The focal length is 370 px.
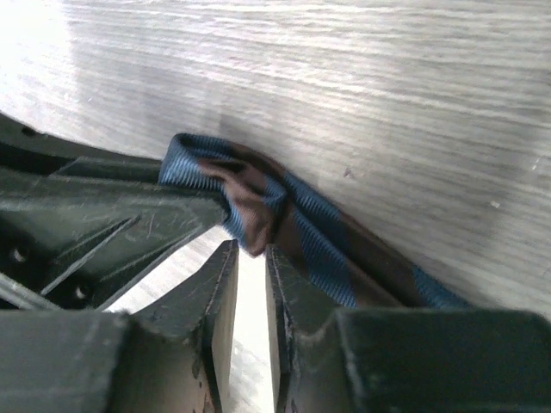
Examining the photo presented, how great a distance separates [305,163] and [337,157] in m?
0.014

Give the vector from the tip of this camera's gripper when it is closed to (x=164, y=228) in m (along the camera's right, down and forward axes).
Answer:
(-0.035, -0.008, 0.000)

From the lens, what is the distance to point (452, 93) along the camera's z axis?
0.105 meters

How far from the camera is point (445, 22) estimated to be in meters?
0.101

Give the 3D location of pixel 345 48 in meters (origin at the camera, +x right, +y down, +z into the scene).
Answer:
(0.022, -0.051, 0.120)

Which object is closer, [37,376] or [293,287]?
[37,376]

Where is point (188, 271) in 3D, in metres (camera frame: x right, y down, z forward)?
(-0.053, 0.040, 0.224)

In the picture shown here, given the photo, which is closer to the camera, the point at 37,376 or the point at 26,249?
the point at 37,376

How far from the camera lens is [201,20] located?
6.09 inches

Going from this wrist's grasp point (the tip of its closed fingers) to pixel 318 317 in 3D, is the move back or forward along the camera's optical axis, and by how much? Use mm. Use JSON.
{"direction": "back", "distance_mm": 73}

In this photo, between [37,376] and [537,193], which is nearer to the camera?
[37,376]

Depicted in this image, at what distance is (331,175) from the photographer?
138 millimetres

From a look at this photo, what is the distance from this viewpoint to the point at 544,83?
93mm

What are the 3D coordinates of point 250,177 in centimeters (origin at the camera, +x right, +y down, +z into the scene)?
(-1.0, -1.2, 15.1)

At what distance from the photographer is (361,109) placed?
12.3 cm

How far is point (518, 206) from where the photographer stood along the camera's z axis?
10.4 centimetres

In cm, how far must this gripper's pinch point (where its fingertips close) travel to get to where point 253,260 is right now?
3.5

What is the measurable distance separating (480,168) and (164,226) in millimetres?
113

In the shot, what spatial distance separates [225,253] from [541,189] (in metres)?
0.092

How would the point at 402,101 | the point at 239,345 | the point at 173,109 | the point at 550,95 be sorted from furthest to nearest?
the point at 239,345, the point at 173,109, the point at 402,101, the point at 550,95

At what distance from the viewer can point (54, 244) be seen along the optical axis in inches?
5.60

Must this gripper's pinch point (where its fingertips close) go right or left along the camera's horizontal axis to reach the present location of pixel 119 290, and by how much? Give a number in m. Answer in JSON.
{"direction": "left", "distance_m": 0.056}

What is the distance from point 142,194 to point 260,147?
0.051 meters

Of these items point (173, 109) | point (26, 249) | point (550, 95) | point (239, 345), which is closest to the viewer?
point (550, 95)

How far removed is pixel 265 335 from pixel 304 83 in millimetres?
129

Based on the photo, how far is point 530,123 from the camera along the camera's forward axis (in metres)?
0.097

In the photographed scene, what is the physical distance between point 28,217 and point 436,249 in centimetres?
14.3
